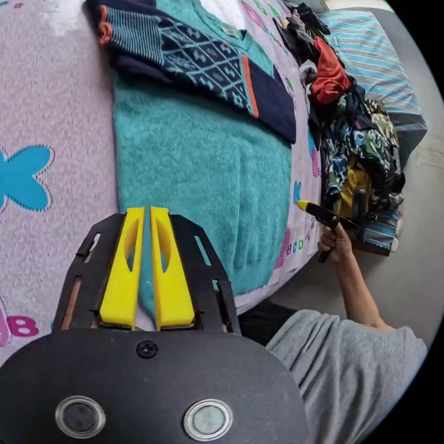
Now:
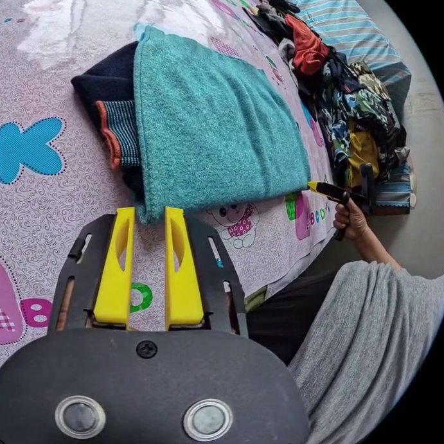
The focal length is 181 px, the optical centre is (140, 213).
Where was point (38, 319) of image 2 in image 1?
[22, 331]
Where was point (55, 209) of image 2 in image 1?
[40, 244]
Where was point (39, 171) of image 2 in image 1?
[24, 206]
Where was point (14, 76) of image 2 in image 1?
[1, 84]
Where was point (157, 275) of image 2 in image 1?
hidden
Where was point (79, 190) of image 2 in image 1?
[65, 227]
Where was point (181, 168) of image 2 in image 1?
hidden
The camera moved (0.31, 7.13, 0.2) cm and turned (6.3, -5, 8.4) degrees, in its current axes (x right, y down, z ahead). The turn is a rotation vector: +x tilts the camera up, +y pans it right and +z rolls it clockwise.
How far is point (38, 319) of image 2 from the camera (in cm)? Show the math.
Match in image 1: (22, 331)
Lens distortion: too large to triangulate
Depth by eye ~ 16.3 cm
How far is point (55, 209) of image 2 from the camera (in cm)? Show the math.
Match in image 1: (40, 244)
Lens distortion: too large to triangulate
Depth by eye ~ 17.6 cm
